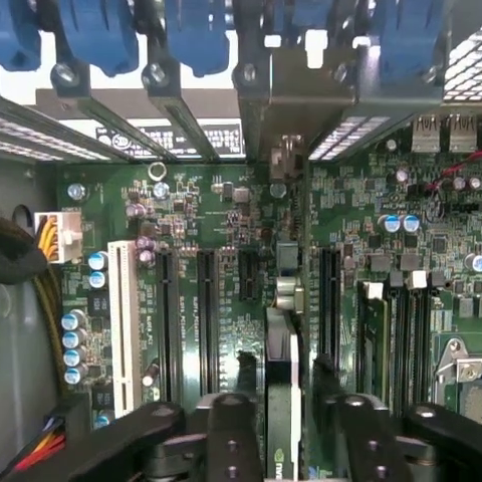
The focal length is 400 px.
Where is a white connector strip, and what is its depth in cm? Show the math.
Pixel: (122, 251)
Edges: (110, 329), (138, 328)
Size in pixels = √((138 - 110)² + (329 - 328)²) = 28 px
Physical size ≈ 1.3 cm
Depth = focal length × physical size / size in pixels = 400 × 1.3 / 28 = 18.6 cm
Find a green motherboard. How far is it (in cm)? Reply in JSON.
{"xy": [410, 313], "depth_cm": 20.2}
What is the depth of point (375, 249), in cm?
20.2
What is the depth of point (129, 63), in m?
0.081
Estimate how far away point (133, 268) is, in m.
0.192
